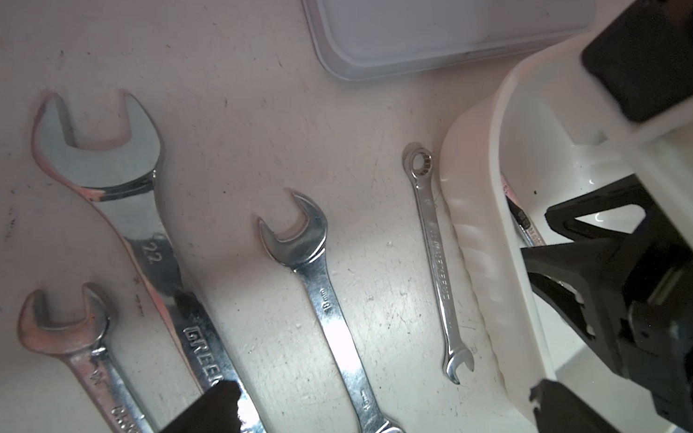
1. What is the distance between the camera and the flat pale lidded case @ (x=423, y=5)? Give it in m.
0.166 meters.
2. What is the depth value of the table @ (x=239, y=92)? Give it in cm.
16.8 centimeters.
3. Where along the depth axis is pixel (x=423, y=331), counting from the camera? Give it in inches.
7.8 inches.
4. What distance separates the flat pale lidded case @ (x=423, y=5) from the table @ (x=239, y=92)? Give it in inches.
4.2 inches.
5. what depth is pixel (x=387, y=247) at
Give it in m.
0.191 meters.
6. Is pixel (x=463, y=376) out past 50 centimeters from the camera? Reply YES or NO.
NO.
